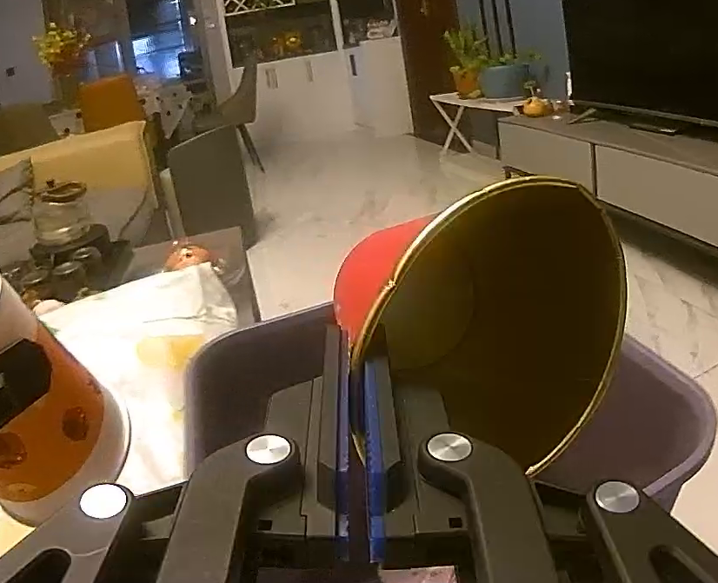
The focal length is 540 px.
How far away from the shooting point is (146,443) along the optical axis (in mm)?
306

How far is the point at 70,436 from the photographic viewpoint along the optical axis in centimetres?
15.8

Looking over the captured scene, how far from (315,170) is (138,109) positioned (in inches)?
50.13

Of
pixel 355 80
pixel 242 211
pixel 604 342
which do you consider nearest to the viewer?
pixel 604 342

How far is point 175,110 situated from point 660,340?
3093mm

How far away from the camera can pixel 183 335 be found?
0.42 m

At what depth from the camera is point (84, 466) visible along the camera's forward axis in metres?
0.16

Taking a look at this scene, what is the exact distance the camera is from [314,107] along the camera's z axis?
4.70 metres

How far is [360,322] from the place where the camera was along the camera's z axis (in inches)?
4.85

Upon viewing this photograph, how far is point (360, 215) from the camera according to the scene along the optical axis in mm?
2533

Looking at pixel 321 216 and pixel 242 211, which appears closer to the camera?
pixel 242 211

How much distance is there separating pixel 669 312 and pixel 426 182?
5.780 feet

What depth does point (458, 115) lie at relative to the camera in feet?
10.03

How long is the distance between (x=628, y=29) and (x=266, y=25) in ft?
12.16

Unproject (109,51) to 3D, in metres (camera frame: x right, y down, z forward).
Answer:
(-2.315, -2.136, 4.214)

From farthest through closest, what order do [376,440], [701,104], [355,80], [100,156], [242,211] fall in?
[355,80]
[242,211]
[100,156]
[701,104]
[376,440]

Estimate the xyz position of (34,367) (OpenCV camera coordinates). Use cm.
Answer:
(-9.4, 2.5, 13.7)

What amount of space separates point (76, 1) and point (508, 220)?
5318 millimetres

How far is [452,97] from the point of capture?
277.8 cm

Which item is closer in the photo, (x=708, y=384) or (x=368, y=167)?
(x=708, y=384)

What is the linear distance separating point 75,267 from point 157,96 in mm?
2610

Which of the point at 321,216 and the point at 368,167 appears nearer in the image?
the point at 321,216

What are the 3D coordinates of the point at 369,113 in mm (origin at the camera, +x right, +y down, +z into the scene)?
(94, -1508, 4413)
